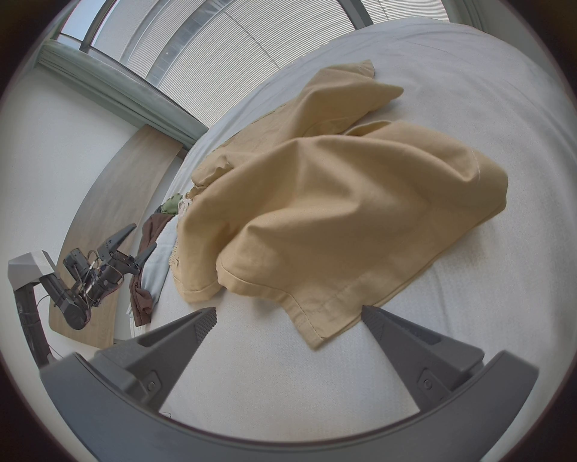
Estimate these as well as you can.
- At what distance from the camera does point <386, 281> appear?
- ~7.7cm
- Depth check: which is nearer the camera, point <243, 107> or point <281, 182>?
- Point <281, 182>
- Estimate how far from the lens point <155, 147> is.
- ~87.6cm
